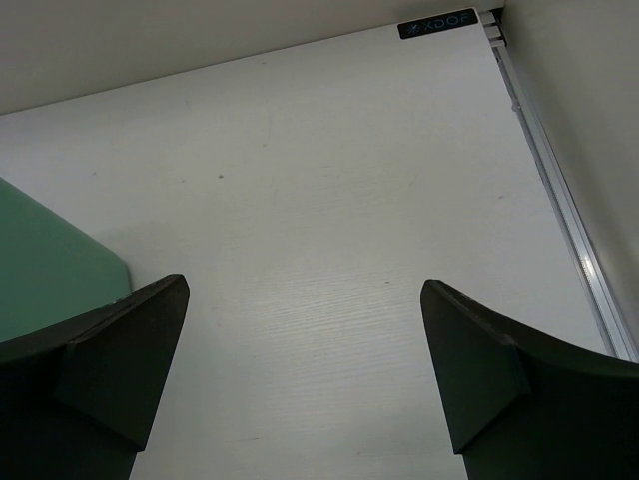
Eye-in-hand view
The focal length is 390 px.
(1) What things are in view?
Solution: A white surface, a green object, a metal rail, a small black label and two dark gripper fingers are in view.
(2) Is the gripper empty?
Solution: Yes, there is nothing between its fingers.
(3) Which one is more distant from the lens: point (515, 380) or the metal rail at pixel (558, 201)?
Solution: metal rail at pixel (558, 201)
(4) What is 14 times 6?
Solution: 14 times 6 is 84.
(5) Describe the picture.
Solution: A gripper's two dark fingers are over a mostly bare white surface, with a green object at the left and a metal rail along the right.
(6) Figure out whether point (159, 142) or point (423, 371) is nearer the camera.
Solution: point (423, 371)
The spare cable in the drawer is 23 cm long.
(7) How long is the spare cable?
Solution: The spare cable is 23 cm long.
